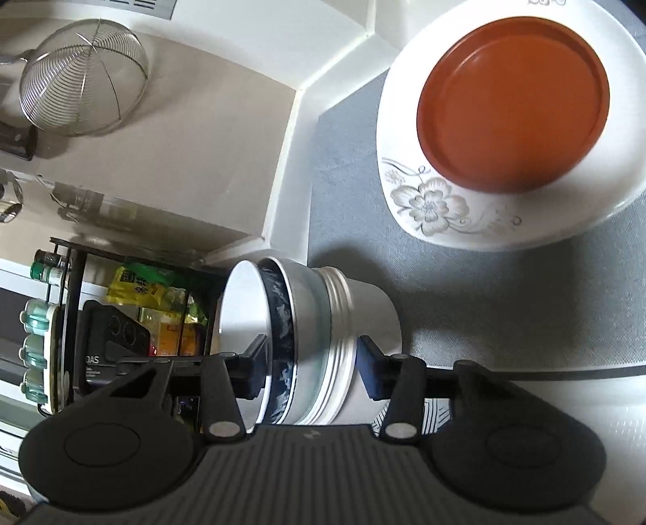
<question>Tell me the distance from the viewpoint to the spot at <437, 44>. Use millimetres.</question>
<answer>Approximately 186 mm.</answer>
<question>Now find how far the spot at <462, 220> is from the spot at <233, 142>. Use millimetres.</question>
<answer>Around 269 mm, point to point.</answer>
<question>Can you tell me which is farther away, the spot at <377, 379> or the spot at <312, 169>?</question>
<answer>The more distant is the spot at <312, 169>.</answer>
